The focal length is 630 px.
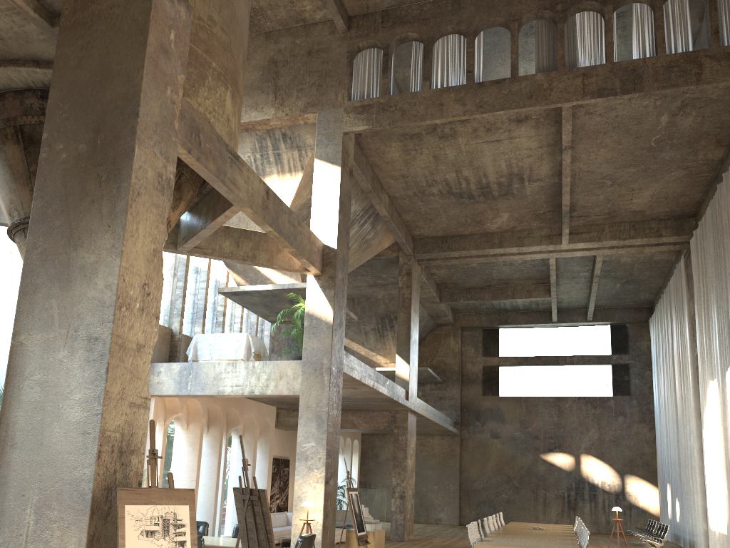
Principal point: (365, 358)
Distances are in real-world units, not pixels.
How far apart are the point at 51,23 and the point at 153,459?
194 inches

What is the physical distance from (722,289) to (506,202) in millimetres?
5844

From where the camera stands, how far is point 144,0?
19.6 ft

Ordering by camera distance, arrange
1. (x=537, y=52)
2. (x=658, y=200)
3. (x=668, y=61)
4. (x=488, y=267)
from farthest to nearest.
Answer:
(x=488, y=267) > (x=658, y=200) > (x=537, y=52) > (x=668, y=61)

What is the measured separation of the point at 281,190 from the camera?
577 inches

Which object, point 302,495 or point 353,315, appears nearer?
point 302,495

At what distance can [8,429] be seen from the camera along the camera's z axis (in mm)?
5449

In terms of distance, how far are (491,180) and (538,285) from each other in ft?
29.1

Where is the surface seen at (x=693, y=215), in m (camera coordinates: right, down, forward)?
(9.18, -4.01, 17.51)

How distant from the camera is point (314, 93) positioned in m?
13.5

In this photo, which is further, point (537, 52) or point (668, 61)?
point (537, 52)

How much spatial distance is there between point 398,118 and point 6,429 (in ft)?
32.5

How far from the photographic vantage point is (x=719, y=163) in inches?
582

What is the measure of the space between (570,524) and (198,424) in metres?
17.1

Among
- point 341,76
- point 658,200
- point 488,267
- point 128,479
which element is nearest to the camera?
point 128,479

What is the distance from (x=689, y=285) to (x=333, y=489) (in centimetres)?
1316

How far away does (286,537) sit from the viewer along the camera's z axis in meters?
15.4

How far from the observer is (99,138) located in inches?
229

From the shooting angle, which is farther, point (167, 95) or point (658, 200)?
point (658, 200)

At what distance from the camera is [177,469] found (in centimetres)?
5044

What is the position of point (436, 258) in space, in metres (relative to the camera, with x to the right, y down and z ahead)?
(2.34, -3.26, 20.42)

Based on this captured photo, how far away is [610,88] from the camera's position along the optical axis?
11.6 meters

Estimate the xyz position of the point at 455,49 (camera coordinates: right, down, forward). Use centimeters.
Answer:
(188, -643, 1304)
